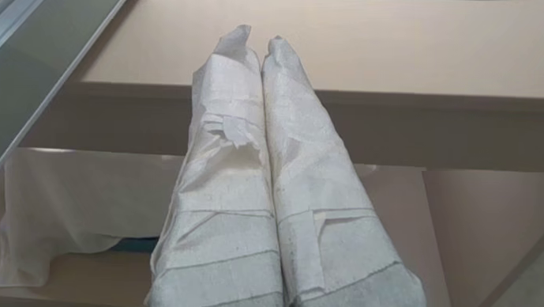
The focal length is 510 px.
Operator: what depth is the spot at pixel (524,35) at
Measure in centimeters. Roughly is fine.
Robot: 43 cm.
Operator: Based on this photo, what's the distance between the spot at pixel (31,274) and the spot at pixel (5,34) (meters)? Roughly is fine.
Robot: 0.59 m.
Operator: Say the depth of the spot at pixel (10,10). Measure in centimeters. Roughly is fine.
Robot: 31 cm.
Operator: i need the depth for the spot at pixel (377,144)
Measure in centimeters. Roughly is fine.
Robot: 44 cm.
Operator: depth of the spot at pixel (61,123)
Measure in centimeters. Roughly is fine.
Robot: 42 cm.
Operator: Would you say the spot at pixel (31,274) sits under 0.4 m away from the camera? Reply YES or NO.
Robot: NO.
